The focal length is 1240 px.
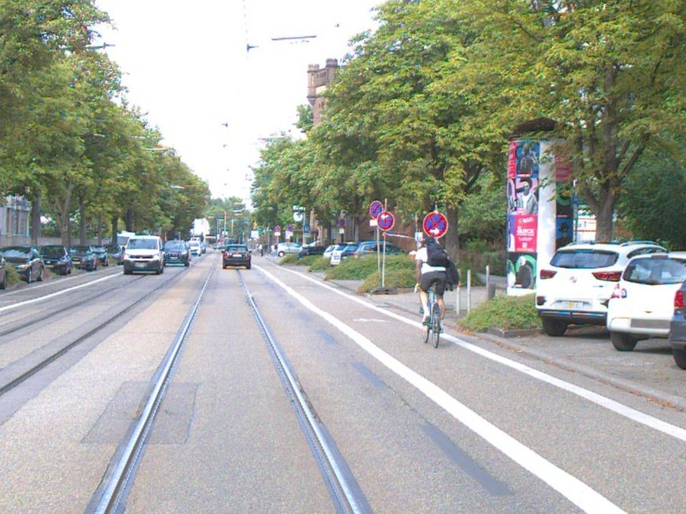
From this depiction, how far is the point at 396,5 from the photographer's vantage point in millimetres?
45338

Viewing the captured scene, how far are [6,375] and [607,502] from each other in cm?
833

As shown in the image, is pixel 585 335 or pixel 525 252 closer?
pixel 585 335

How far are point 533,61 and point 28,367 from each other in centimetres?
1531

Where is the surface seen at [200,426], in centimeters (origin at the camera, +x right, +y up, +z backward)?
(-118, -134, -1026)

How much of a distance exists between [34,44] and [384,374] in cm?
2199

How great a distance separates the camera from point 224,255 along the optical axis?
7399 cm

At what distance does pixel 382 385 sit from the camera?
13743 mm

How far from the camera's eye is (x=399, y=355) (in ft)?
58.9

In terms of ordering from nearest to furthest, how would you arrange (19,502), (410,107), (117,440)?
(19,502) < (117,440) < (410,107)

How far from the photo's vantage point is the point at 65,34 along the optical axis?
33.6 metres

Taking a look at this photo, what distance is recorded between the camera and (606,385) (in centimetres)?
1494

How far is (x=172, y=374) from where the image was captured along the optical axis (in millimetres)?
14739

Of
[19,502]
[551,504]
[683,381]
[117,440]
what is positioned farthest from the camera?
[683,381]

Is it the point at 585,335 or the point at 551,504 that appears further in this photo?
the point at 585,335

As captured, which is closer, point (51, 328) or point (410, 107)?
point (51, 328)

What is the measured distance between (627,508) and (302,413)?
4238mm

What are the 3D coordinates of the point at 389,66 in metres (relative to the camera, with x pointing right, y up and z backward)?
(1.64, 6.49, -44.64)

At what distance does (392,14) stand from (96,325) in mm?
25943

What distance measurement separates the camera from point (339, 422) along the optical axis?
10.9m

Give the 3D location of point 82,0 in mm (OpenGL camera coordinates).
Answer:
(-7400, 6977, -34893)

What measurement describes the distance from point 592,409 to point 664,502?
4618 millimetres

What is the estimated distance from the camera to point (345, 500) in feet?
24.4
